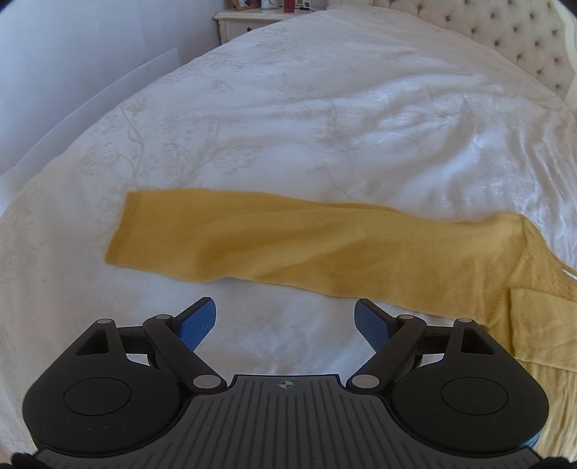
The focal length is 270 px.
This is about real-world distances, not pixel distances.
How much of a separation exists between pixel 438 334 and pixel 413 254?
0.546ft

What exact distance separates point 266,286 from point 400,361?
0.508 ft

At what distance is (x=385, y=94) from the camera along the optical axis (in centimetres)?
39.2

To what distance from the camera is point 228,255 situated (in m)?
0.22

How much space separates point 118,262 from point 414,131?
0.41m

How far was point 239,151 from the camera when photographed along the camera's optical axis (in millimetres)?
283

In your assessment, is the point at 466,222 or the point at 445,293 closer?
the point at 445,293

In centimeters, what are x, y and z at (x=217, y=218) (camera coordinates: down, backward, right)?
(-2.0, -23.8, -6.2)

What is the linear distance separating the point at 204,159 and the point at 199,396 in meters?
0.26

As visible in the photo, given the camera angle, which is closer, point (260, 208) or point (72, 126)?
point (260, 208)

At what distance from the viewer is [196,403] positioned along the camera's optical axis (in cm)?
5.2

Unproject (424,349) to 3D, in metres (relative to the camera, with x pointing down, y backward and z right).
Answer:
(0.041, -0.084, 0.052)

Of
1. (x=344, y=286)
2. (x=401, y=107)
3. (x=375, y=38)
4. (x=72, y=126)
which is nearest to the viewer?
(x=344, y=286)

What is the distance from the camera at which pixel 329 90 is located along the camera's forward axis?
381mm

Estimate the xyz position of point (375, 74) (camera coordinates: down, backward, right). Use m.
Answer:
(-0.327, -0.434, 0.178)

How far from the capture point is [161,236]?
8.83 inches

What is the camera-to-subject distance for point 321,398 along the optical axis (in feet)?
0.18

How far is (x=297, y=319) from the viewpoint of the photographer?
203 mm

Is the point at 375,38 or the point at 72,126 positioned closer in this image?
the point at 375,38

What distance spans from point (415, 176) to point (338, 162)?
0.324ft

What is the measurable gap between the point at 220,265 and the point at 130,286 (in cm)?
8.1

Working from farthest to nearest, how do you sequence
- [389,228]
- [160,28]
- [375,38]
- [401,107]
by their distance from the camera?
[160,28] > [375,38] > [401,107] > [389,228]

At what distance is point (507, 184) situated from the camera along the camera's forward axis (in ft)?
1.01
